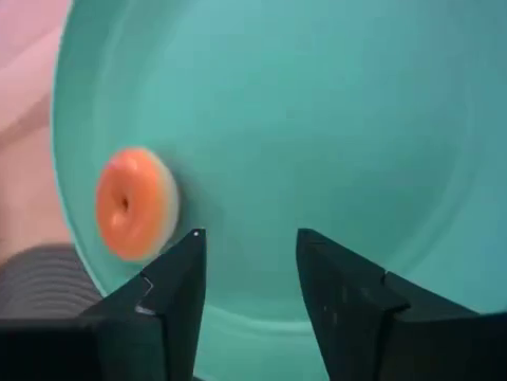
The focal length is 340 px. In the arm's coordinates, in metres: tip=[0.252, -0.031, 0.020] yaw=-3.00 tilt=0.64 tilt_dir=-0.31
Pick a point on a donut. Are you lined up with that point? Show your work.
Donut: at (136, 191)
Spot straight below the gripper: (294, 229)
Offset right in the image ≈ -0.060 m
Offset up in the image ≈ 0.014 m
Image right, in the arm's axes = (cos(yaw), sin(yaw)) = (cos(-3.00), sin(-3.00)) = (-0.990, -0.141)
Image up, in the arm's axes = (-sin(yaw), cos(yaw)) = (0.141, -0.990)
Move = offset right × image right + offset up × image up = -0.060 × (-0.990, -0.141) + 0.014 × (0.141, -0.990) = (0.061, -0.005) m
Goal = tip + move = (0.252, -0.031) + (0.061, -0.005) = (0.313, -0.036) m
Length of the move = √(0.061² + (-0.005)²) = 0.061 m
Lined up (within 0.02 m)? 0.061 ≥ 0.02, so no
